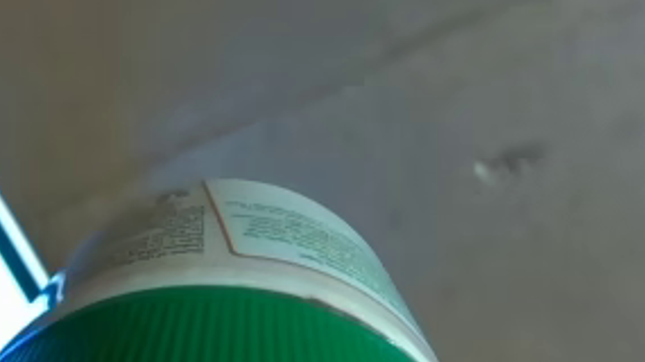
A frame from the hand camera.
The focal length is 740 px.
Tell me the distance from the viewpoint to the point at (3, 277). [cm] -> Around 18.9 centimetres.
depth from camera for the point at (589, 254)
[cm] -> 24.6 centimetres, roughly.
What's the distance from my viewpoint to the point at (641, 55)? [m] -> Roughly 0.239 metres.
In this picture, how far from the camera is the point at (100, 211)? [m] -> It's about 0.258 metres away.
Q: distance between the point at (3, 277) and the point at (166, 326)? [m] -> I get 0.140 metres.
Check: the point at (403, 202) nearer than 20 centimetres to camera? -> no
